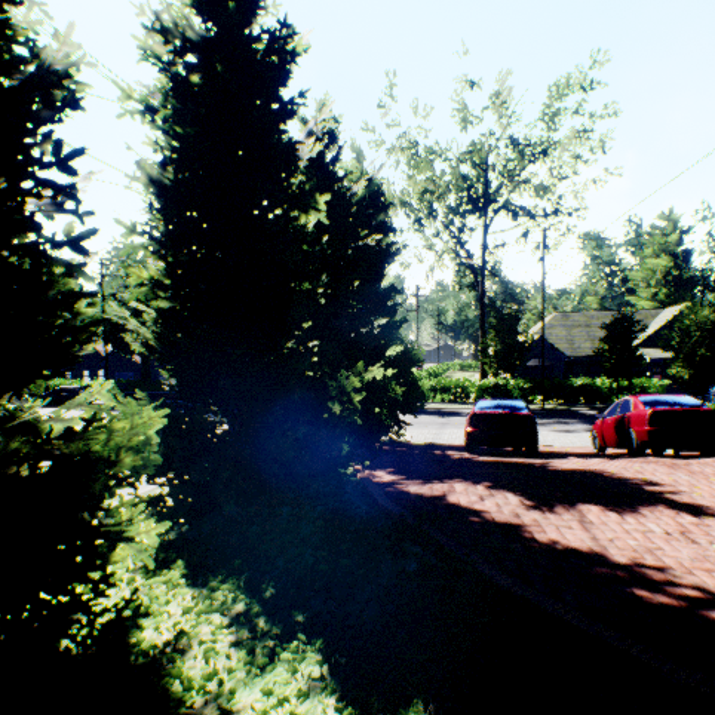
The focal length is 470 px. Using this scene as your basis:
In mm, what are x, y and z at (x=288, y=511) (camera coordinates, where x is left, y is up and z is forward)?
(1084, -2426, 7417)

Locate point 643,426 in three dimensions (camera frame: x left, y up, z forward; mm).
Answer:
(-6783, -1641, 10953)

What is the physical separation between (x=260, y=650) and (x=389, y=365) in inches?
618

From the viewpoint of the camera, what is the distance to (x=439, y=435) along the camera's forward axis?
2238cm

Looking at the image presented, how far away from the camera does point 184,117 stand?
8755 mm

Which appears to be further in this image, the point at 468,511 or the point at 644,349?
the point at 644,349

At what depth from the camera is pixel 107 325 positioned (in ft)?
130

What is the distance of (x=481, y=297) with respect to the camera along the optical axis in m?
38.1

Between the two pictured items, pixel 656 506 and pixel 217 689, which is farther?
pixel 656 506

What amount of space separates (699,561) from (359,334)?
31.4 feet

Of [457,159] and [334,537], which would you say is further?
[457,159]

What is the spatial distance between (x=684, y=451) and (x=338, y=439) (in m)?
12.9

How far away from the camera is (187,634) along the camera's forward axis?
4737 mm

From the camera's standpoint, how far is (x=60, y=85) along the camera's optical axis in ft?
14.8

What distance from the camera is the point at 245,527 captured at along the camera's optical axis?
6.74 meters

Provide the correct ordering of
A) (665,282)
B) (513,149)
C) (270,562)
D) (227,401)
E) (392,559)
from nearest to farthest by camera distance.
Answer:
(392,559)
(270,562)
(227,401)
(513,149)
(665,282)

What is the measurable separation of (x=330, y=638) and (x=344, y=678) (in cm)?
56

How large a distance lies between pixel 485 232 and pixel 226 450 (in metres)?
32.2

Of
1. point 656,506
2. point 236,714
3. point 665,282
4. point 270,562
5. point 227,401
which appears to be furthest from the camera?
point 665,282

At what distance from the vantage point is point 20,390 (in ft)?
14.0

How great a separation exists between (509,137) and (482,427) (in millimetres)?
26452

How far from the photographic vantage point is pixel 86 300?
424 centimetres

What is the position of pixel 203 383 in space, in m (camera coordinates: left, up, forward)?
(2.99, -0.52, 9.39)
